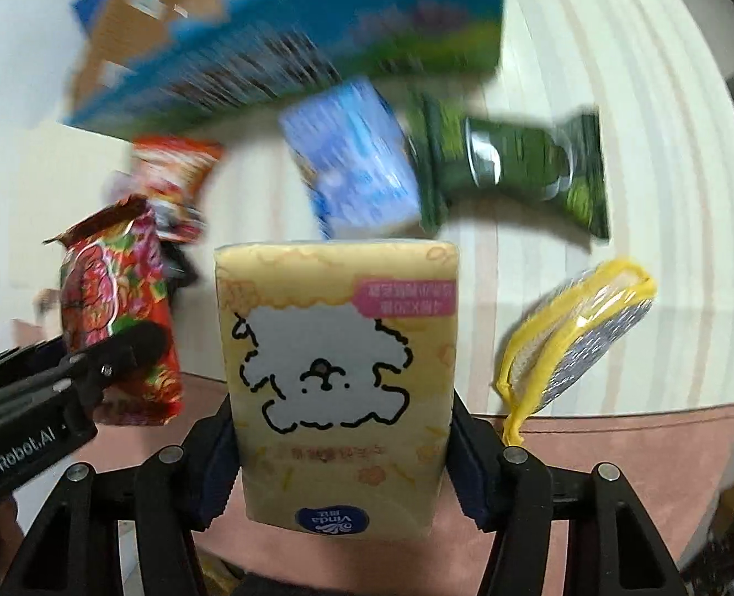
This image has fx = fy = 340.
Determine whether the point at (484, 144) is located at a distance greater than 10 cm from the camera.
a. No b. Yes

b

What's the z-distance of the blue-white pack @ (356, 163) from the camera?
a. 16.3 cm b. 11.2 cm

a

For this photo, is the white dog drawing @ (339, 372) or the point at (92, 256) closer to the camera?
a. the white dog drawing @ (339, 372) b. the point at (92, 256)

a

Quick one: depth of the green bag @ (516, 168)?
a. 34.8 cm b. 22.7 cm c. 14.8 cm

c

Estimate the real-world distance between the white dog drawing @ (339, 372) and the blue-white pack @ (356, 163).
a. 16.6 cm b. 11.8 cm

b

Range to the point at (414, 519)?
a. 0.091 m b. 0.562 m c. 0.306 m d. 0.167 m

a

